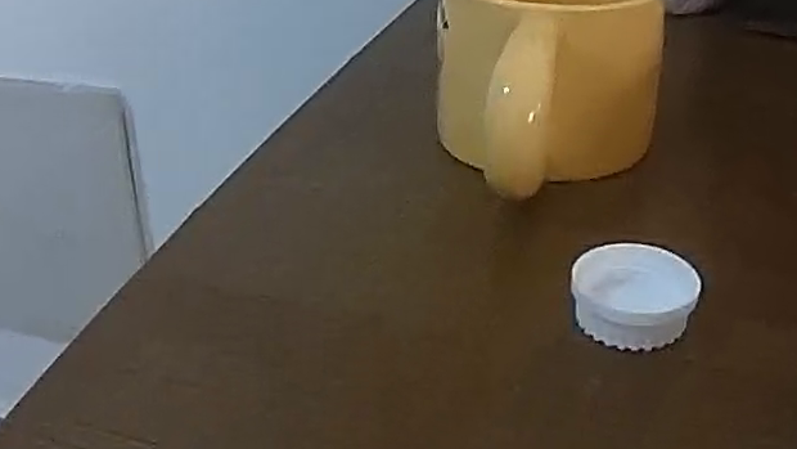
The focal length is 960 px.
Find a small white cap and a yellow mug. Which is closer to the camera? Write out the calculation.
Small white cap: pixel (630, 291), depth ≈ 30.6 cm
Yellow mug: pixel (552, 36), depth ≈ 35.3 cm
Comparison: 30.6 < 35.3
Closer: small white cap
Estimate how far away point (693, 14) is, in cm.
61.5
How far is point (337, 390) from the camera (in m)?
0.282
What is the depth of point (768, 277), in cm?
34.6
